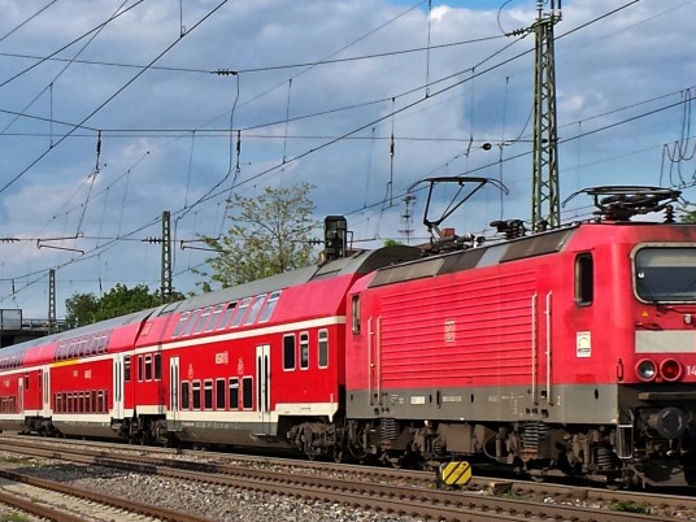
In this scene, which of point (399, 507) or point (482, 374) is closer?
point (399, 507)

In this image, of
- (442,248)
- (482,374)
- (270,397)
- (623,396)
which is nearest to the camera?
(623,396)

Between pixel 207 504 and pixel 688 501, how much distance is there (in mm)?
7004

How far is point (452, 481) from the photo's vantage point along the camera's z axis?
20.1 meters

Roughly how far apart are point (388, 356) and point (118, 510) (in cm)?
636

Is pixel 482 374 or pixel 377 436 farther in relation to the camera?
pixel 377 436

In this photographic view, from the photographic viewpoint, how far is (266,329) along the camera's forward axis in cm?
3060

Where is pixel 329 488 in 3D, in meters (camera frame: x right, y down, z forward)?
(-0.30, 3.56, 21.31)

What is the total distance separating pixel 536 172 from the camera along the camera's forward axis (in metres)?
30.4

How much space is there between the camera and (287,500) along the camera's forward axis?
20.1 metres

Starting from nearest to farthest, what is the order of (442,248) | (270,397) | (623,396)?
(623,396) < (442,248) < (270,397)

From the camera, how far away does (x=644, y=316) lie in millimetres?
17528

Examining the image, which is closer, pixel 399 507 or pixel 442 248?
pixel 399 507

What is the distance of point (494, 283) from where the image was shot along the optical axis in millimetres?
20604

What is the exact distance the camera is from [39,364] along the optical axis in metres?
53.8

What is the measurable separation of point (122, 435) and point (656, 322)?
2807cm

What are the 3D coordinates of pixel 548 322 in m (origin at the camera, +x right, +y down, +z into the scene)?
(2.73, 0.85, 19.05)

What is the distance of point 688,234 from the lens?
18104mm

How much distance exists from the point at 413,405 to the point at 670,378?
650 centimetres

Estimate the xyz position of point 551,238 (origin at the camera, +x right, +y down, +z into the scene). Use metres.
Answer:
(2.81, -0.31, 19.41)

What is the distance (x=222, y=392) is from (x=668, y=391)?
17.4 metres

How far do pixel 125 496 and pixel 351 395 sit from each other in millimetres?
5595

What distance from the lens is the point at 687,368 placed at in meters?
17.6
